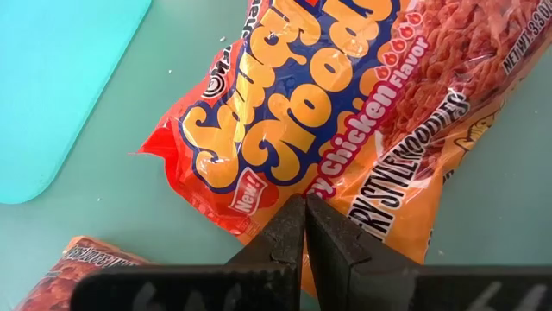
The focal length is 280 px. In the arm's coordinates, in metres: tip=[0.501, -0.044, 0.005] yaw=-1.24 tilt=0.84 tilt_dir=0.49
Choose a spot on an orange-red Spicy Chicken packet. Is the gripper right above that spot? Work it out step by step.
Orange-red Spicy Chicken packet: at (340, 109)
Where the gripper would land: (304, 207)
Gap right in the picture ≈ 0.016 m
Gap up in the picture ≈ 0.022 m
Picture right, in the arm's axes = (cos(yaw), sin(yaw)) = (cos(-1.24), sin(-1.24)) = (0.325, -0.946)
Picture up, in the arm's axes = (-sin(yaw), cos(yaw)) = (0.946, 0.325)
Move = gap right × picture right + gap up × picture up = 0.016 × (0.325, -0.946) + 0.022 × (0.946, 0.325) = (0.026, -0.008) m
Target = tip + move = (0.501, -0.044) + (0.026, -0.008) = (0.527, -0.052) m
Distance to move = √(0.026² + (-0.008)²) = 0.027 m
Lined up (within 0.02 m)? 0.027 ≥ 0.02, so no
